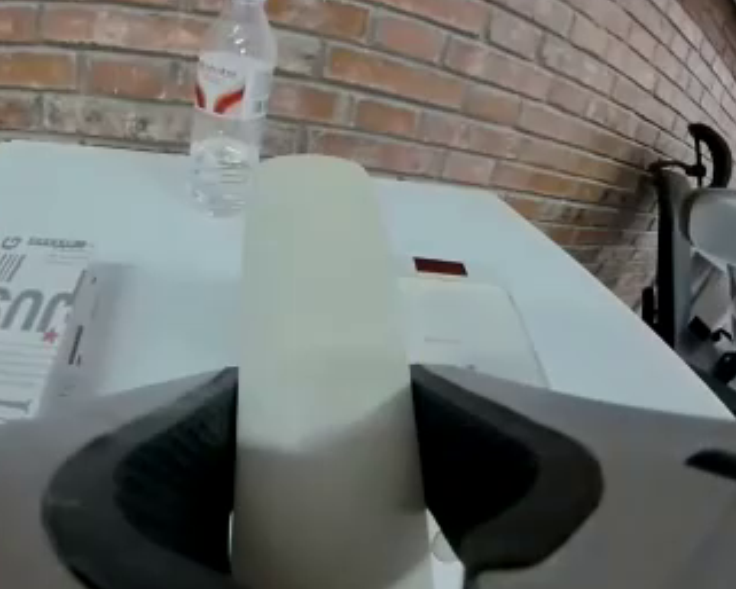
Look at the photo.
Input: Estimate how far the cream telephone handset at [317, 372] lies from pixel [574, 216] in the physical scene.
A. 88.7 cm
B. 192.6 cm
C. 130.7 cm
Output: A
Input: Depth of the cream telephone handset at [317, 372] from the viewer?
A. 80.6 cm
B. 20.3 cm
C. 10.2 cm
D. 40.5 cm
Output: C
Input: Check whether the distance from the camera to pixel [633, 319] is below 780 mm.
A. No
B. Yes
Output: B
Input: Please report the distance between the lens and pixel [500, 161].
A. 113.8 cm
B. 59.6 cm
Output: B
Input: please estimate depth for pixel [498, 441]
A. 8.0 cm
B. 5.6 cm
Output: A
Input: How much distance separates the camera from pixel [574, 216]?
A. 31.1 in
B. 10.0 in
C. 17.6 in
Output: A
